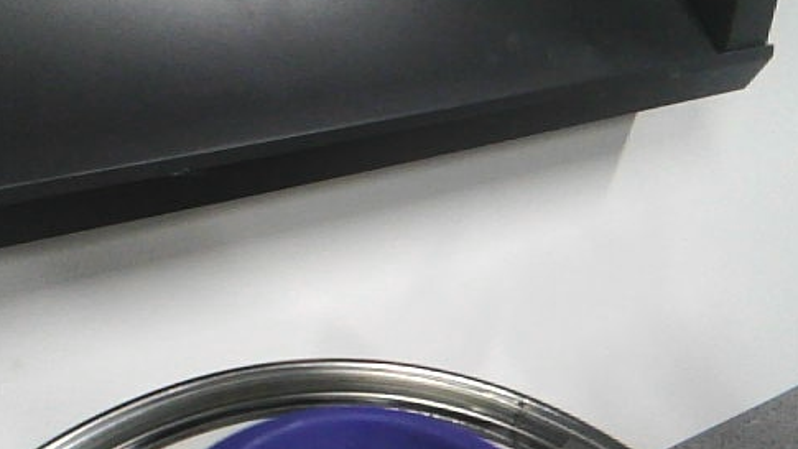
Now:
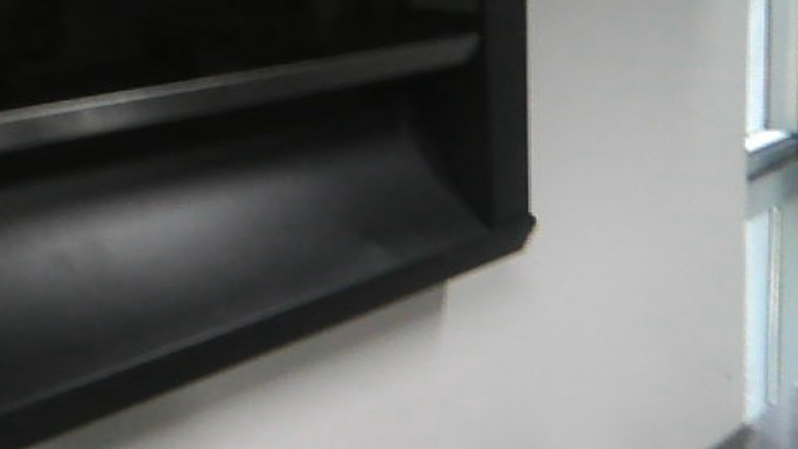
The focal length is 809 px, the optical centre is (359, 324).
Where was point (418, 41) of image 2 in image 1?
out of view
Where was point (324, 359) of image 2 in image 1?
[487, 190]
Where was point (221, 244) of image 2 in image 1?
[415, 16]
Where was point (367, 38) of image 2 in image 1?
out of view
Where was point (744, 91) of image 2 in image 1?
out of view
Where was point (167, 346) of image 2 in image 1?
[345, 125]
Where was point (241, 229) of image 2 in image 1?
[439, 3]
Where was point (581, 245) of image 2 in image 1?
[786, 109]
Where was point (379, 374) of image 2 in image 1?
[541, 218]
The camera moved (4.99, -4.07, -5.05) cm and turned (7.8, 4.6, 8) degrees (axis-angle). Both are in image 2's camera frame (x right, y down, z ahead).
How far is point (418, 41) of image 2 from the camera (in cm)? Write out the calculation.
Match in image 1: out of view, so can't triangulate
Depth by eye ≈ 42.6 cm
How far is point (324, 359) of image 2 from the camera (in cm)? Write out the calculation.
Match in image 1: (487, 190)
Lens distortion: small
Corrected for the turn = (487, 190) rotated by (-7.8, -4.6, -8) degrees = (408, 290)
Parallax in x = 408 - 324 = 84 px
Pixels from centre = 408 - 359 = 49 px
Depth = (focal length * move right - pixels from centre * move ahead) / parallax = (809 * 4.99 - 49 * (-5.05)) / 84 = (4036.91 - (-247.45)) / 84 = 4284.36 / 84 = 51.0 cm
